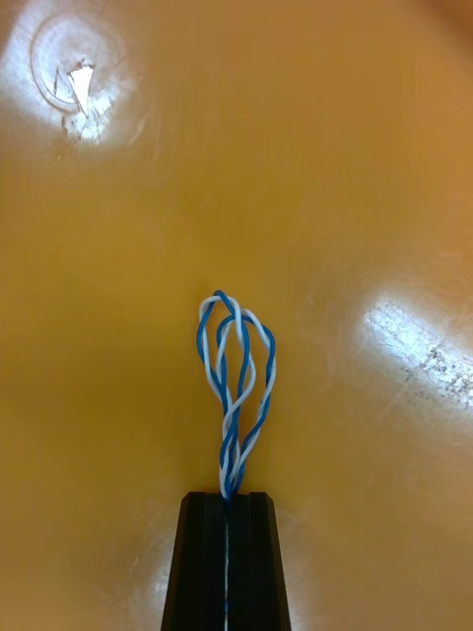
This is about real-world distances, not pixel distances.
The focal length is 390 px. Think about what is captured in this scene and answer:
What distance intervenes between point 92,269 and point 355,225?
0.065 meters

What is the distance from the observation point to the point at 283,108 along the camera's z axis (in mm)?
89

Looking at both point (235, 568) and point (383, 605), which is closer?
point (235, 568)

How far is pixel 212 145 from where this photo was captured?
8.9cm

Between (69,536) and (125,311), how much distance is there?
2.61 inches

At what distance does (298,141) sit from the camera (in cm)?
9.0

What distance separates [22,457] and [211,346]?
0.058 m

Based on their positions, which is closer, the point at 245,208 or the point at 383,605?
the point at 245,208

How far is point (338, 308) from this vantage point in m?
0.098

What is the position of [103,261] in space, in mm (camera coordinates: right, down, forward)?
(-30, -13, 93)

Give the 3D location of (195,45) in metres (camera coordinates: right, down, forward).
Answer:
(-0.007, -0.060, 0.085)

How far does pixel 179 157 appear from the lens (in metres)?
0.090

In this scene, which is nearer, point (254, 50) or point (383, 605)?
point (254, 50)

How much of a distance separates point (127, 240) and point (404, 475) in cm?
9.8

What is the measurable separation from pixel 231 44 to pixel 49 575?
145mm

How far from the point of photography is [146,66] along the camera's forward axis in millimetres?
86

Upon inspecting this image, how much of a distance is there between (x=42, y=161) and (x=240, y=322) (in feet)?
0.195

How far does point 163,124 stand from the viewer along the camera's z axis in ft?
0.289

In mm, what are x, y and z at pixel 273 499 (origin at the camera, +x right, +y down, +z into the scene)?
(13, 51, 107)

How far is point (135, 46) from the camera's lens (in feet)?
0.278

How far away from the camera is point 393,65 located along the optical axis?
0.089m
